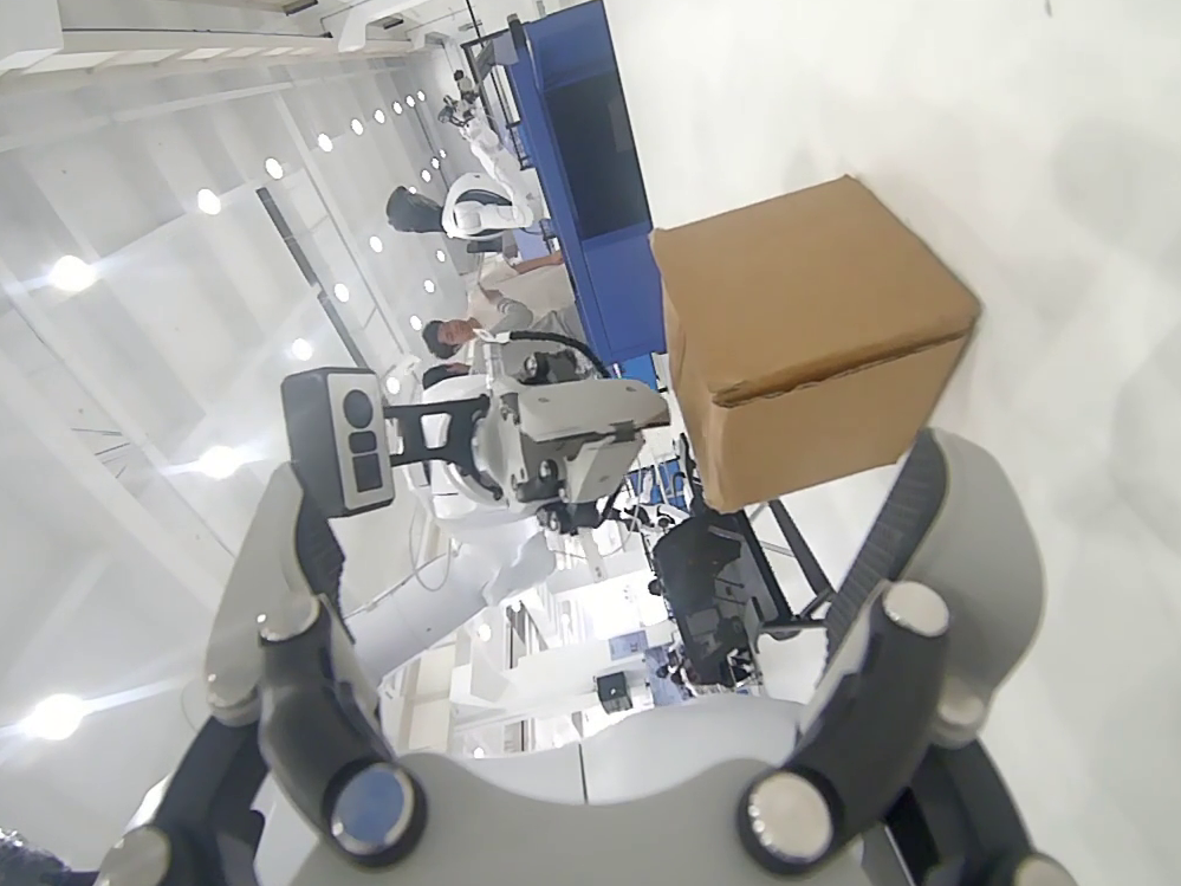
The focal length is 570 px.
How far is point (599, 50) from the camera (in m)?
0.808
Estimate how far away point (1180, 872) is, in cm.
13.4
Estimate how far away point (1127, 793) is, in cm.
15.1
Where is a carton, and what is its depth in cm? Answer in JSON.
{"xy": [803, 328], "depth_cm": 17.0}
